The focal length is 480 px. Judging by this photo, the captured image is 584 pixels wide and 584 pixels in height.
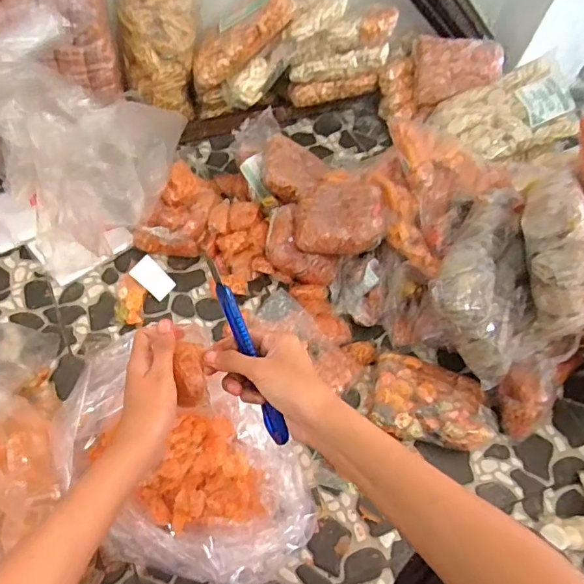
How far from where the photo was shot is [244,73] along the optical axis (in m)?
1.106

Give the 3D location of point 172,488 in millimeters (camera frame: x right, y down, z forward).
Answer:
(-162, 267, 593)

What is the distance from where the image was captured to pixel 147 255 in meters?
0.911

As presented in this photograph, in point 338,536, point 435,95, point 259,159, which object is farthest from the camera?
point 435,95

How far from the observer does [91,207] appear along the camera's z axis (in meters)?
0.775

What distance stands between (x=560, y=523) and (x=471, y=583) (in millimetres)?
554

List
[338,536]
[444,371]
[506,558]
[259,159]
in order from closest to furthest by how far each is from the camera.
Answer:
[506,558], [338,536], [444,371], [259,159]

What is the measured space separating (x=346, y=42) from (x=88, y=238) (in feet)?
2.386

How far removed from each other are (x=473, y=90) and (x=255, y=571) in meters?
1.112

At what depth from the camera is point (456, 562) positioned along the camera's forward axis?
0.301 metres

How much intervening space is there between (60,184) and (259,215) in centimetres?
38.5

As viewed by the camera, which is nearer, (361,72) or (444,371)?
(444,371)

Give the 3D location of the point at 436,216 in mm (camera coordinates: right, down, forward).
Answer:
(227, -112, 879)

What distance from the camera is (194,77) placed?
43.66 inches

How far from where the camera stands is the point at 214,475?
2.048 feet

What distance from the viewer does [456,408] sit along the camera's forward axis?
2.646 ft

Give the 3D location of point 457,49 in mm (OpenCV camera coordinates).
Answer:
(341, -507, 1234)

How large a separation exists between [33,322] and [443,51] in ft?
3.440

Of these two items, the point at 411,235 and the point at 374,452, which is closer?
the point at 374,452

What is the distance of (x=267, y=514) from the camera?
626 millimetres

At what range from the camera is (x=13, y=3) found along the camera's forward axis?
857mm

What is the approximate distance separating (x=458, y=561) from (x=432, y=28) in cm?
123.9

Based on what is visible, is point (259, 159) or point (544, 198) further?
point (259, 159)
